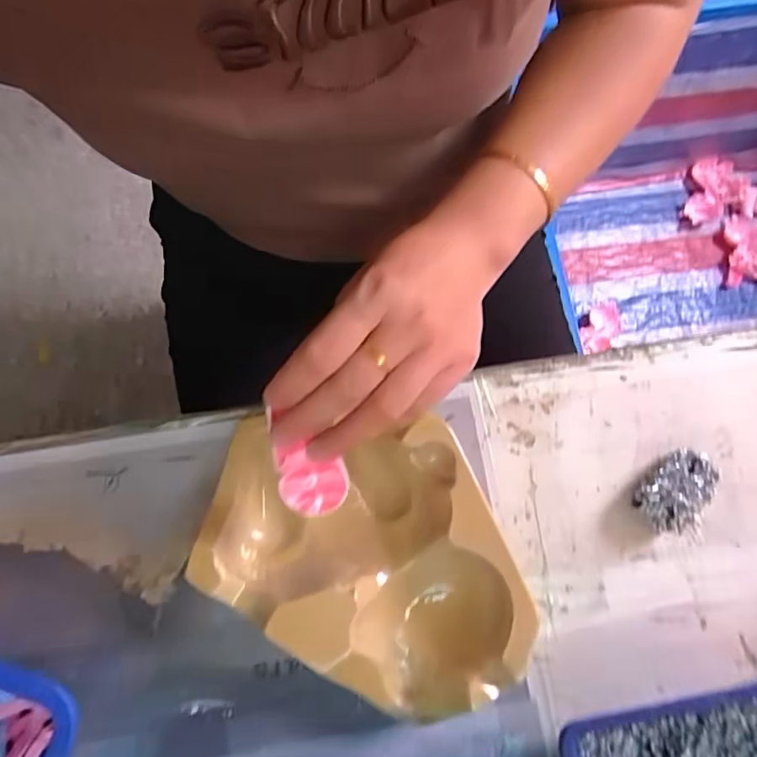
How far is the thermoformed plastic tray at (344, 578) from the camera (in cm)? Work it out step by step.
Edges: (185, 578), (522, 578)
Actual size ~ 19.1 cm
Apparent size = 522 - 185 = 337 px
Focal length ~ 520 px
Distance = focal length * actual size / apparent size = 520 * 19.1 / 337 = 29.5 cm
